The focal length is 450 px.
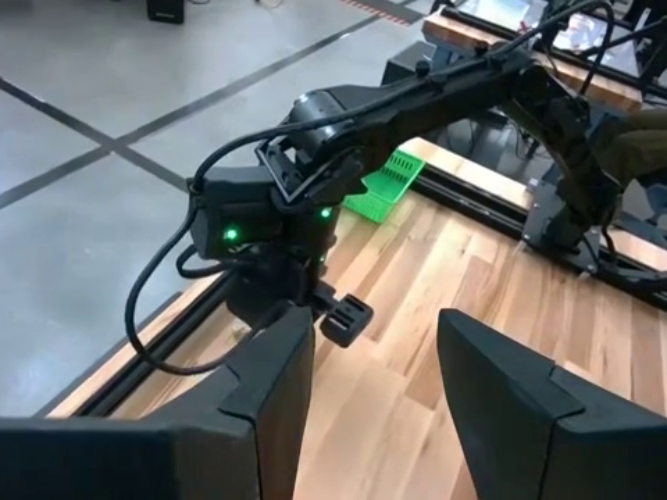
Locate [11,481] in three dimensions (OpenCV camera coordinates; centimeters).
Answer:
(-2.6, 1.8, 3.6)

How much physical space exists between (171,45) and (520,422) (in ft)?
11.13

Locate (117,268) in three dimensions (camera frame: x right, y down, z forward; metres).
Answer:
(-0.755, 0.066, 1.579)

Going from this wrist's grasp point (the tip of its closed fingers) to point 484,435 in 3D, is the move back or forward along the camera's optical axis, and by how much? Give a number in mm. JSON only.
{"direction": "back", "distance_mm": 28}

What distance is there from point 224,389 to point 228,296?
36.0 centimetres

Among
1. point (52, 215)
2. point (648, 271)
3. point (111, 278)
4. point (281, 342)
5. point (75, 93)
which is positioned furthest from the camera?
point (75, 93)

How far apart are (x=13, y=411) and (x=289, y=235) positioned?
1.21 meters

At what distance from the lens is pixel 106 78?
2491 mm

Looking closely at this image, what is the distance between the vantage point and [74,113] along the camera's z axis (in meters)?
2.19

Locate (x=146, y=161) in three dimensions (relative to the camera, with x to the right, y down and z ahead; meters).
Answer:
(-0.844, -0.398, 2.042)

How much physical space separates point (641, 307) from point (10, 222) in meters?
1.90

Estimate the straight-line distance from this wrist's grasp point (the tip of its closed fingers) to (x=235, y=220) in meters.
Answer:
0.26

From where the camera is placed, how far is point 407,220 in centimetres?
72.8

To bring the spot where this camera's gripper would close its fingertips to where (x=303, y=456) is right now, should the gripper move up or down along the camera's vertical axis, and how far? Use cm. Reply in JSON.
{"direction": "down", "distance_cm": 17.9}

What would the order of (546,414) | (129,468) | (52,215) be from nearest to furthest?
(129,468), (546,414), (52,215)

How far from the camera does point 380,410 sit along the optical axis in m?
0.48

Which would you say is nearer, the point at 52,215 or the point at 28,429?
the point at 28,429

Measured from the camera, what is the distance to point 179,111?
240.8 cm

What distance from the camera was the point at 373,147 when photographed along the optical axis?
14.31 inches

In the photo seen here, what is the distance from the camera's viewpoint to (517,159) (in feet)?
8.97

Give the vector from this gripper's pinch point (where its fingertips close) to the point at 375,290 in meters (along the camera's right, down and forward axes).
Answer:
(0.045, 0.035, 0.494)

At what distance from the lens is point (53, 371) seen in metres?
1.27

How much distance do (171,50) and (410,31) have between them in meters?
2.33

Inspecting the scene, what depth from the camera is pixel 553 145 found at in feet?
1.52

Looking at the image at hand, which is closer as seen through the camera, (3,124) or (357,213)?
(357,213)

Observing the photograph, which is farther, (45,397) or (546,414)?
(45,397)

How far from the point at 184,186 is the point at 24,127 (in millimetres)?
800
